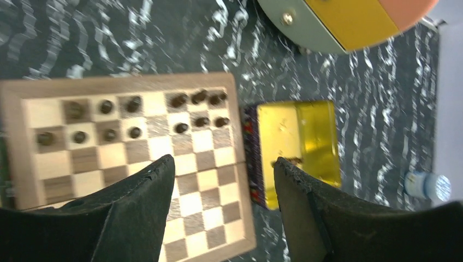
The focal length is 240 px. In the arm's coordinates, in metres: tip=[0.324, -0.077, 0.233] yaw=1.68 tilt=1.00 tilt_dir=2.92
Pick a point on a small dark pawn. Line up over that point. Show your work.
Small dark pawn: at (45, 137)
Where the gripper would land: (158, 151)
Gap right in the image: about -0.131 m
Gap up in the image: about 0.017 m
Image right, in the arm's axes = (cos(yaw), sin(yaw)) = (cos(1.68), sin(1.68)) = (-0.109, 0.994)
Image up, in the arm's axes = (-sin(yaw), cos(yaw)) = (-0.994, -0.109)
Move = gap right * image right + gap up * image up = -0.131 * (-0.109, 0.994) + 0.017 * (-0.994, -0.109) = (-0.003, -0.132) m
New position = tip + move = (0.324, -0.077) + (-0.003, -0.132) = (0.321, -0.209) m
Length of the move = sqrt((-0.003)^2 + (-0.132)^2) = 0.132 m
Already lined up (within 0.02 m)? 0.132 >= 0.02, so no
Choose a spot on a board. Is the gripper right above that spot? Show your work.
Board: at (92, 126)
Where the gripper would land: (158, 151)
Gap right in the image: about -0.085 m
Gap up in the image: about 0.031 m
Image right, in the arm's axes = (cos(yaw), sin(yaw)) = (cos(1.68), sin(1.68)) = (-0.109, 0.994)
Image up, in the arm's axes = (-sin(yaw), cos(yaw)) = (-0.994, -0.109)
Move = gap right * image right + gap up * image up = -0.085 * (-0.109, 0.994) + 0.031 * (-0.994, -0.109) = (-0.022, -0.088) m
New position = tip + move = (0.324, -0.077) + (-0.022, -0.088) = (0.302, -0.165) m
Length of the move = sqrt((-0.022)^2 + (-0.088)^2) = 0.091 m
Lined up (within 0.02 m)? 0.091 >= 0.02, so no
